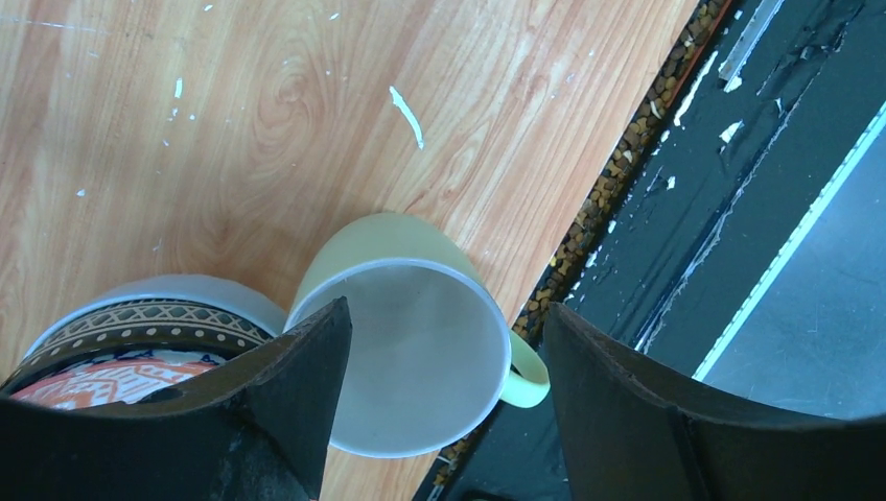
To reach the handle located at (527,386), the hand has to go right.
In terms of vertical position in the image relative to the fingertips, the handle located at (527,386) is further down.
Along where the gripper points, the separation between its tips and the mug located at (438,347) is 1.4 centimetres.
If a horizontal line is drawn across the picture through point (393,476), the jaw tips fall above it.
